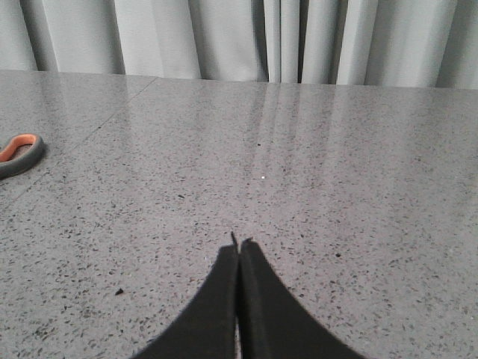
From where this photo was taken, how far away is the scissors at (16, 161)? ~31.7 centimetres
Figure out whether the scissors at (16, 161) lies left or right of the hand. Left
